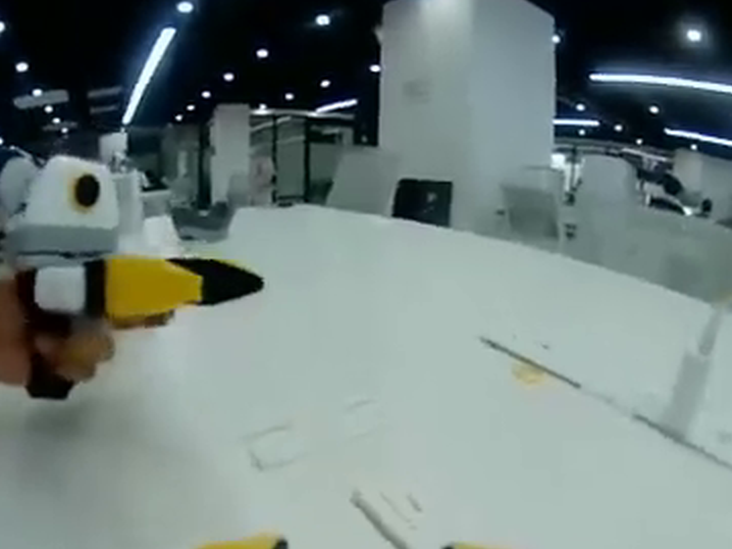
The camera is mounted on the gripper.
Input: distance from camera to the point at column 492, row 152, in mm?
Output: About 2942 mm
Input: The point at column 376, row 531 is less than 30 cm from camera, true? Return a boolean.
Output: True
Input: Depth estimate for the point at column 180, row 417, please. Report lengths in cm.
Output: About 27.0 cm
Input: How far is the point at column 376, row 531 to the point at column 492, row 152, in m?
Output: About 3.081 m
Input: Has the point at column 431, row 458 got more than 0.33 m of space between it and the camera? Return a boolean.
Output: False
